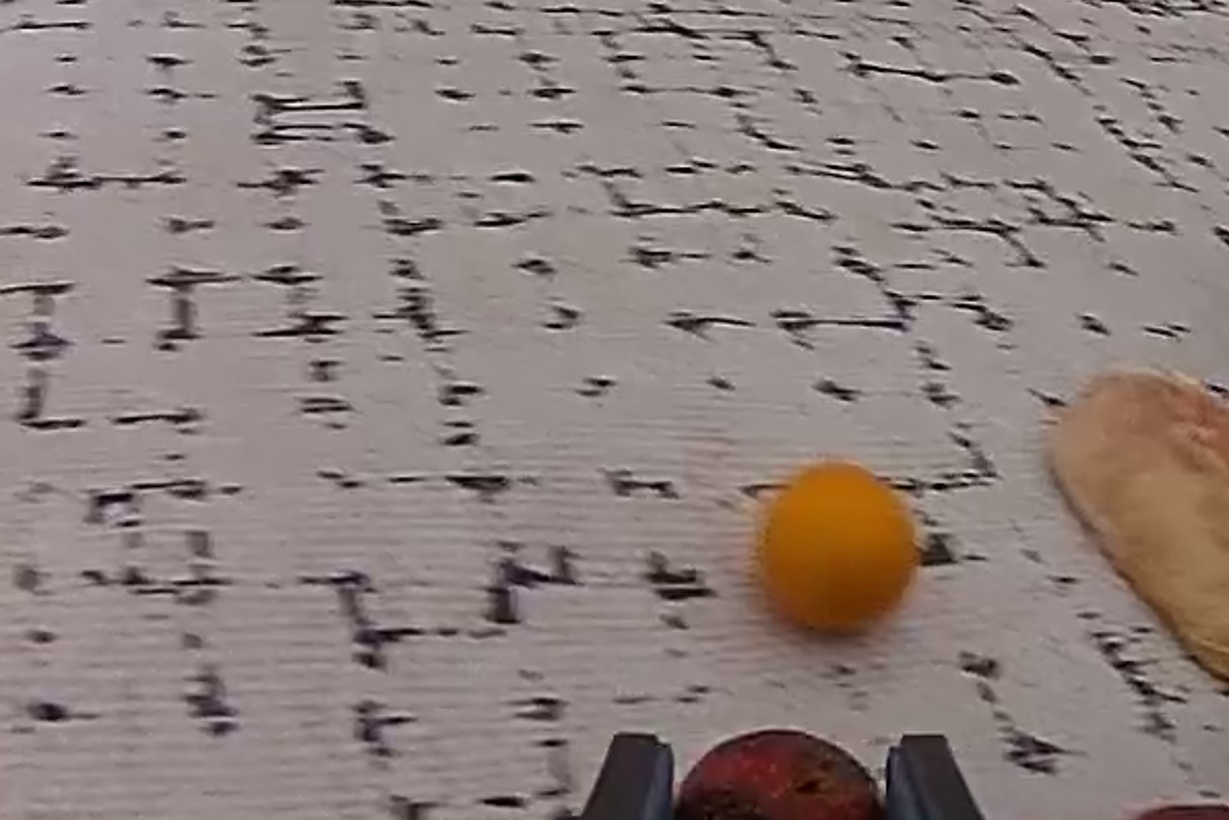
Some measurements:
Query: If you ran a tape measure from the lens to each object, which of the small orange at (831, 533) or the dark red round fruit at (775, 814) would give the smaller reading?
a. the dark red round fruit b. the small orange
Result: a
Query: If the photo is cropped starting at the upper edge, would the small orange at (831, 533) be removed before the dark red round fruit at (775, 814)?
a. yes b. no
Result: a
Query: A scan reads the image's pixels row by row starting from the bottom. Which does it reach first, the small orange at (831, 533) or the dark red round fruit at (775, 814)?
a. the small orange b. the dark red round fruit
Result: b
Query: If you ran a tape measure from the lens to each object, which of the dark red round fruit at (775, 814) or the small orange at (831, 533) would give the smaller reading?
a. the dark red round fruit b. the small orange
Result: a
